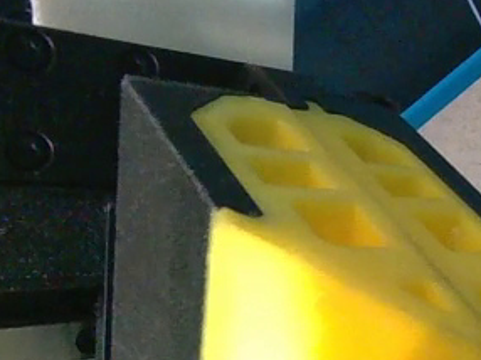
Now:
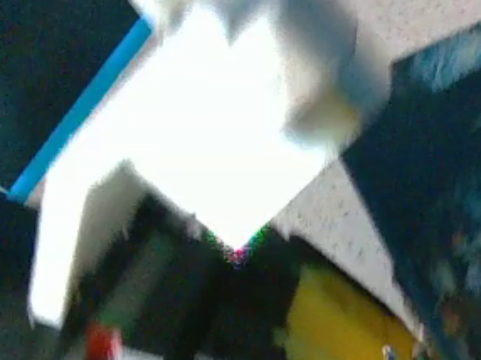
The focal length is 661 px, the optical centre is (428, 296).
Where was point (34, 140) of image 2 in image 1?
hidden
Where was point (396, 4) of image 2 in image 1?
out of view
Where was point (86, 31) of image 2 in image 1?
hidden
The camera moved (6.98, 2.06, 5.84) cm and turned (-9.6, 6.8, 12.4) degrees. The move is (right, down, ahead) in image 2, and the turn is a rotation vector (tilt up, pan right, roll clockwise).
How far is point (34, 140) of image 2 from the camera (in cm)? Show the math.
Same point in image 1: hidden, so can't triangulate
Depth by eye: about 64.8 cm
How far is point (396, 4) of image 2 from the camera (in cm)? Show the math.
Same point in image 1: out of view, so can't triangulate
Depth by eye: about 40.6 cm
